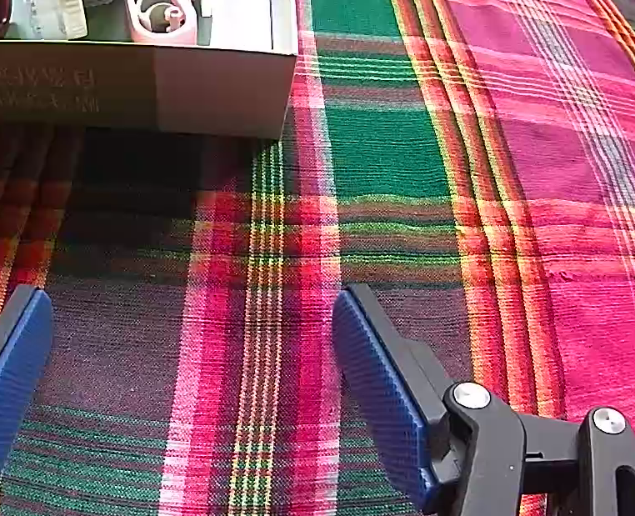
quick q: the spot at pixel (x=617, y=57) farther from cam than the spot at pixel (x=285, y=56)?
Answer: yep
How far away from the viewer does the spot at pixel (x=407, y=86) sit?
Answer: roughly 7.0 in
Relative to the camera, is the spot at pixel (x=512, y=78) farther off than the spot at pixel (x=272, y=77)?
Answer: yep
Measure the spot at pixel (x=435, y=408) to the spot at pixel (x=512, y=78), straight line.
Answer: roughly 6.3 in
